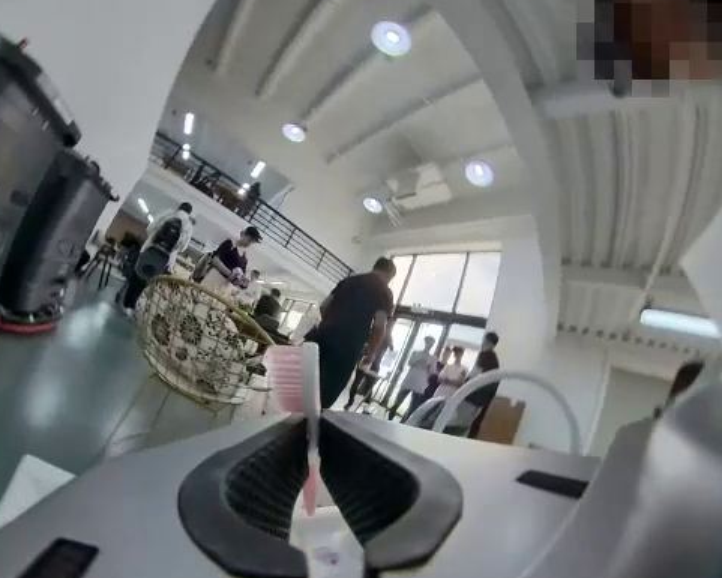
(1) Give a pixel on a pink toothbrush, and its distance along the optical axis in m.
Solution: (311,445), 0.1 metres
